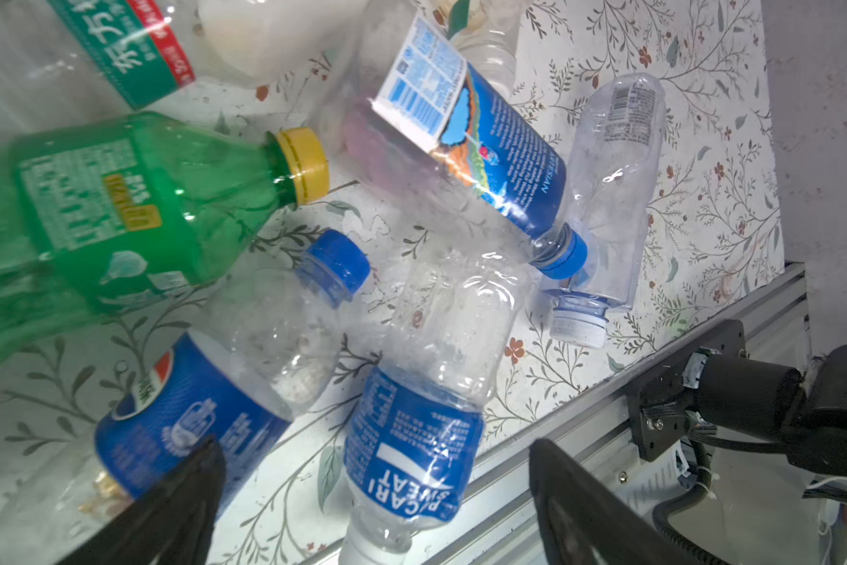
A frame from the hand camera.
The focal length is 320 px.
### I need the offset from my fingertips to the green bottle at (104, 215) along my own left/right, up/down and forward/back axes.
Left 7.9 centimetres, up 6.0 centimetres and forward 3.1 centimetres.

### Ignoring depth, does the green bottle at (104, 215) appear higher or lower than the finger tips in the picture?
Higher.

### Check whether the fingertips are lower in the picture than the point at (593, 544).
No.

